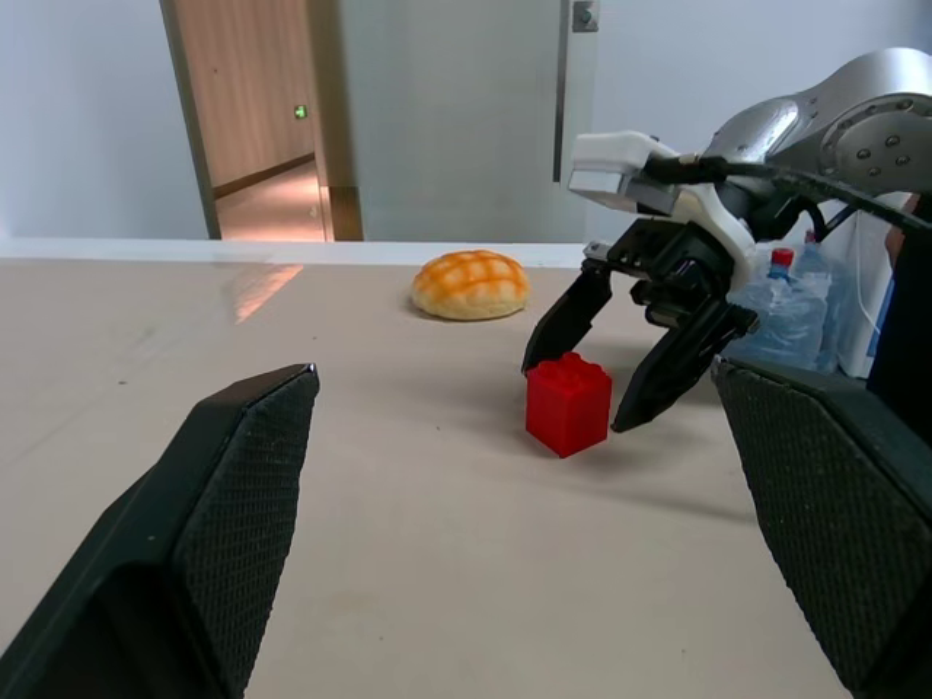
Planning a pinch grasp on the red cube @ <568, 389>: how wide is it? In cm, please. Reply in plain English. The width of the red cube @ <568, 389> is 4.1 cm.
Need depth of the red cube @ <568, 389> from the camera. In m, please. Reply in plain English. The camera is separated from the red cube @ <568, 389> by 0.272 m.
